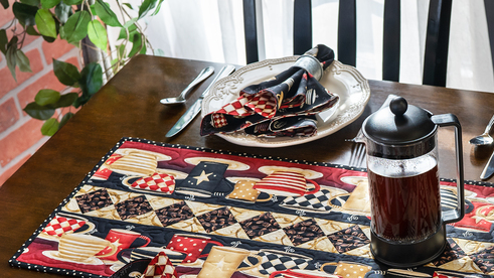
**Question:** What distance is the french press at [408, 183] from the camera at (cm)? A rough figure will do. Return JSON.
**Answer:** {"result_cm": 165}

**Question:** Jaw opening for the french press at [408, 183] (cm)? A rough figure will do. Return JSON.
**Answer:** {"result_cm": 12}

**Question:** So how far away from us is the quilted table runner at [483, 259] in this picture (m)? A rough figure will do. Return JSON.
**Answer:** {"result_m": 1.73}

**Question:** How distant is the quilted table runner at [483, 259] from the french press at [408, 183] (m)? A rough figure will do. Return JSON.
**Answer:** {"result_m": 0.16}

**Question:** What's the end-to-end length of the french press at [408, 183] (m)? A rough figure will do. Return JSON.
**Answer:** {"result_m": 0.22}

